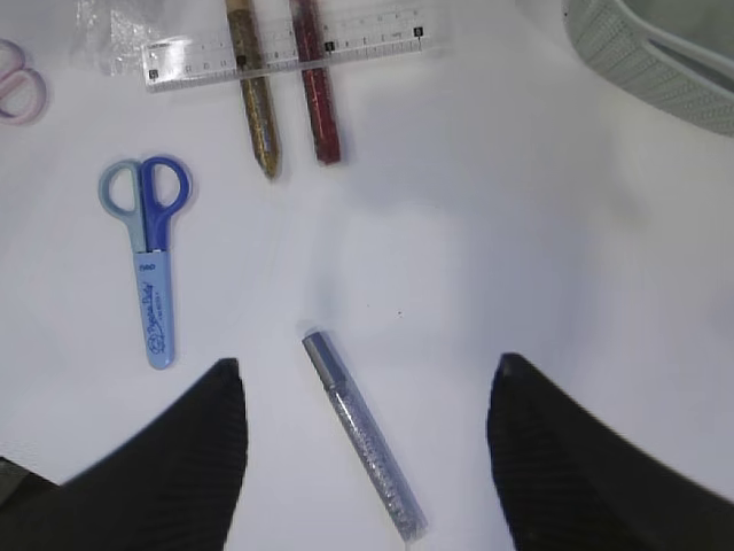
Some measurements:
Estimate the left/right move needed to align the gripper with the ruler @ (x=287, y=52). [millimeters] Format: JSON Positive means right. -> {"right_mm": -39}
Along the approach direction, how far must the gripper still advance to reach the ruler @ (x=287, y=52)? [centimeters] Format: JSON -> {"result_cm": 24.4}
